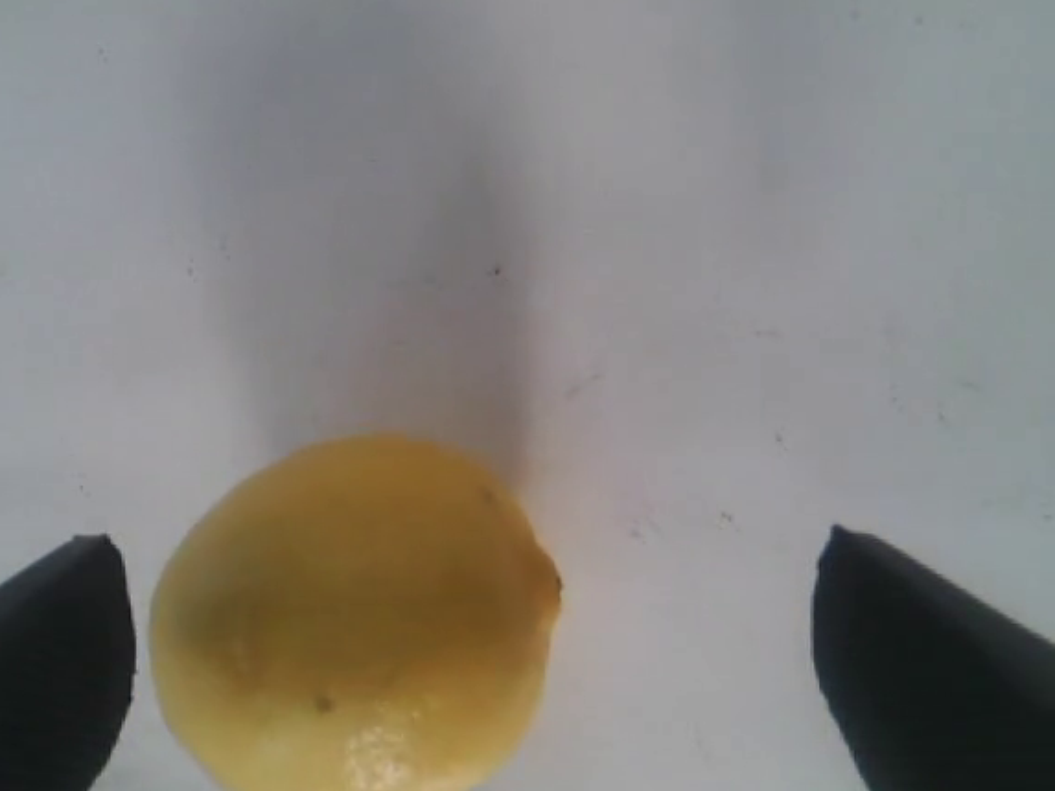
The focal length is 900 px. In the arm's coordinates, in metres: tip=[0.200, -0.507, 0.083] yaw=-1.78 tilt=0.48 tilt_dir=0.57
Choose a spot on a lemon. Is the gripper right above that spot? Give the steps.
Lemon: at (352, 628)
Going straight down, the gripper lands at: (492, 584)
Gap right in the picture ~ -0.015 m
Gap up in the picture ~ -0.004 m
Picture right, in the arm's axes = (cos(yaw), sin(yaw)) = (cos(-1.78), sin(-1.78)) = (-0.208, -0.978)
Picture up, in the arm's axes = (-sin(yaw), cos(yaw)) = (0.978, -0.208)
Move = gap right * picture right + gap up * picture up = -0.015 * (-0.208, -0.978) + (-0.004) * (0.978, -0.208) = (-0.001, 0.016) m
Target = tip + move = (0.200, -0.507) + (-0.001, 0.016) = (0.199, -0.491) m
Length of the move = sqrt((-0.001)**2 + 0.016**2) = 0.016 m
Lined up (within 0.02 m)? 0.016 < 0.02, so yes
